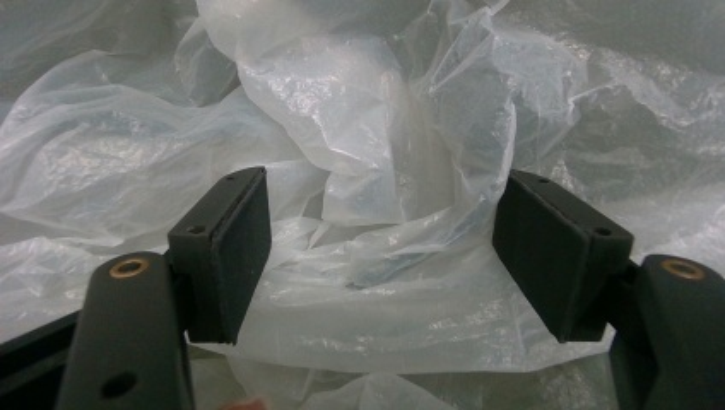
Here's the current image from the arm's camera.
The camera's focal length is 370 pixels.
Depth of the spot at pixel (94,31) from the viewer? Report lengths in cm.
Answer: The camera is 25.5 cm from the spot at pixel (94,31).
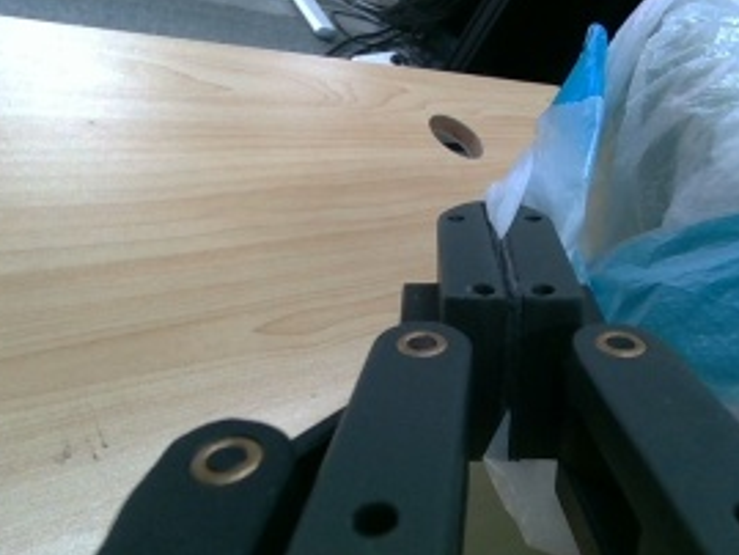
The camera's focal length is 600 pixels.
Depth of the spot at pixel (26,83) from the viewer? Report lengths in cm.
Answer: The camera is 30.8 cm from the spot at pixel (26,83).
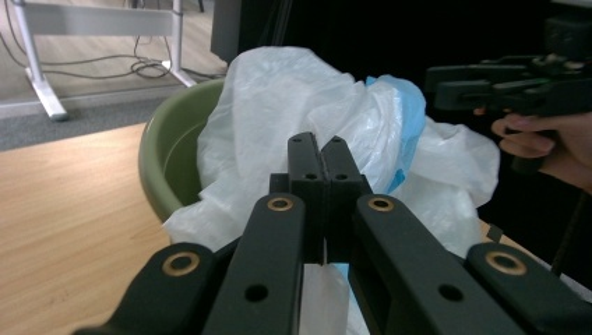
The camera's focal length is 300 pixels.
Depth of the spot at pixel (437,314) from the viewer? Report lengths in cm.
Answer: The camera is 4.9 cm from the spot at pixel (437,314).
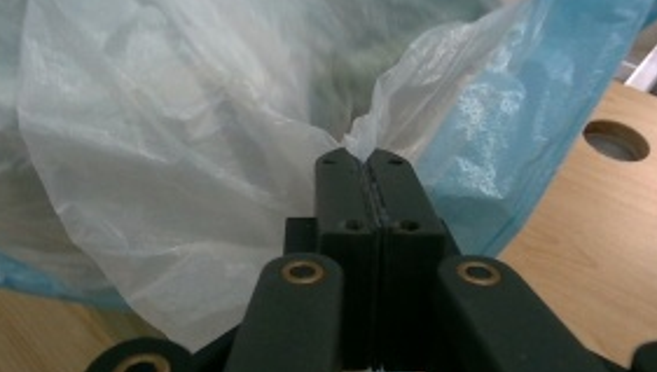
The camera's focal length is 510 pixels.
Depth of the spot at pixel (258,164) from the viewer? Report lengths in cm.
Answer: The camera is 14.8 cm from the spot at pixel (258,164).
